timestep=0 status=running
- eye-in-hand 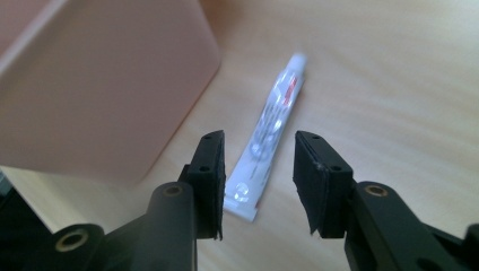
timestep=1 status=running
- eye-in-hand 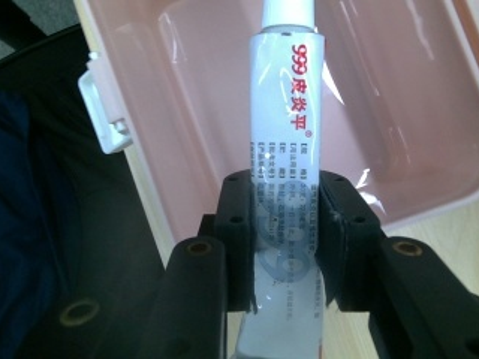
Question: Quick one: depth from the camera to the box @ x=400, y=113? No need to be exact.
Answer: 26 centimetres

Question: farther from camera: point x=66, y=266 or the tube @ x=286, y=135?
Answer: Point x=66, y=266

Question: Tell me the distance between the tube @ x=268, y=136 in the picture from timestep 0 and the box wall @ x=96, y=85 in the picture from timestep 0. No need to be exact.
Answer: 12 centimetres

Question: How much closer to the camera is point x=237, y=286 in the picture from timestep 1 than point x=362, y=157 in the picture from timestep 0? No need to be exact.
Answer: 9 centimetres

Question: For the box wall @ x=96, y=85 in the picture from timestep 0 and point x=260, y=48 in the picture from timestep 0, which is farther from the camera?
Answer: Point x=260, y=48 in the picture from timestep 0

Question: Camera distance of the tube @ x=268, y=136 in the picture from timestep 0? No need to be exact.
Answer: 19 centimetres

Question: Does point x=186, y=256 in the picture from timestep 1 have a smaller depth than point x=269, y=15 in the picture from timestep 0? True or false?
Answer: True

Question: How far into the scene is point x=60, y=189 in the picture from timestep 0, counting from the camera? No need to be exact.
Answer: 23 centimetres

